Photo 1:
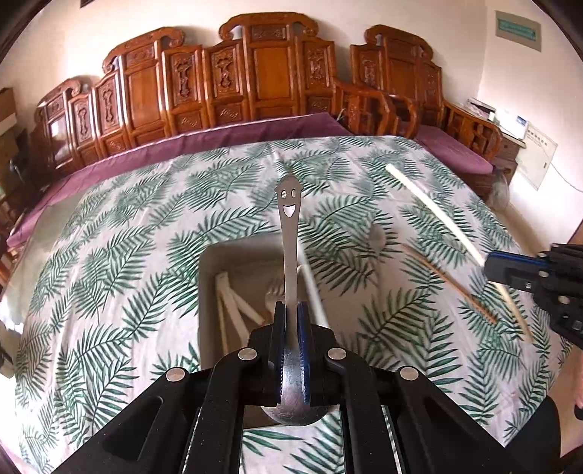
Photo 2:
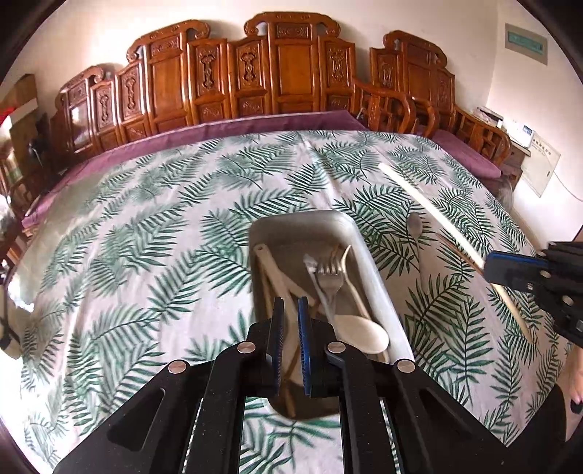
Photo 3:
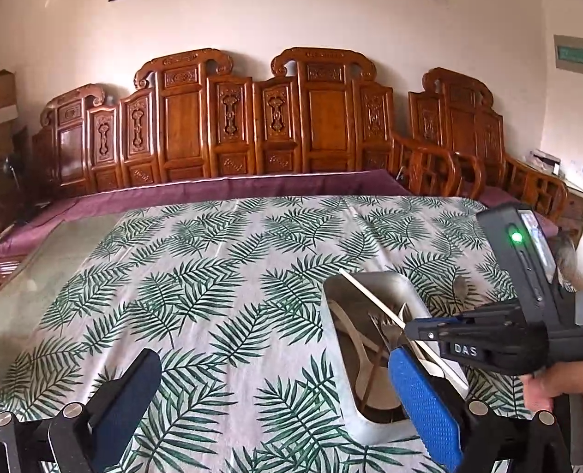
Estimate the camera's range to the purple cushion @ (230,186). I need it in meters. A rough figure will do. 1.16
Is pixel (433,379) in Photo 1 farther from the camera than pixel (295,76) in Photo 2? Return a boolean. false
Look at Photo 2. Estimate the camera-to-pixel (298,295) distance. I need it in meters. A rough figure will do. 0.24
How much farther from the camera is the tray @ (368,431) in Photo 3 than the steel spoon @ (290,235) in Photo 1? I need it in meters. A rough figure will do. 0.06
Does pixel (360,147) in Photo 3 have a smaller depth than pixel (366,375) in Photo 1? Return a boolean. false
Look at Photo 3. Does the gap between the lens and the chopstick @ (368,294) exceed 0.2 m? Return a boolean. true
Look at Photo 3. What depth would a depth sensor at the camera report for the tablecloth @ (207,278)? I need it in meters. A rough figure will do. 0.44
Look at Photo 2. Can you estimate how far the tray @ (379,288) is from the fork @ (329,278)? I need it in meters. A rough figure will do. 0.06
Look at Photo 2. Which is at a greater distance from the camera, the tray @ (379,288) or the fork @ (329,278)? fork
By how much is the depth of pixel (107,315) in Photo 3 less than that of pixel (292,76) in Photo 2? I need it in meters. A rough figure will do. 0.58
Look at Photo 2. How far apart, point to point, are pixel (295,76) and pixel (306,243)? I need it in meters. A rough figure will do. 1.12
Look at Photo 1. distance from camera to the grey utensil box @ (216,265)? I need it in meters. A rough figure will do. 0.28
